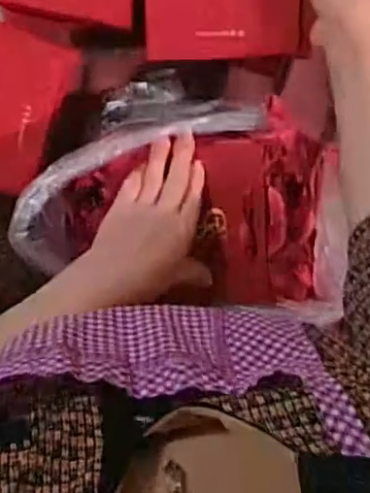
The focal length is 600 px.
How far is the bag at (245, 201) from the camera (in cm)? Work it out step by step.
Edges: (14, 205), (345, 266)
Real size ≈ 31.1 cm
Size in pixels = √((345 − 14)² + (266 − 205)²) = 337 px
Depth = focal length × real size ÷ size in pixels = 600 × 31.1 ÷ 337 = 55.4 cm
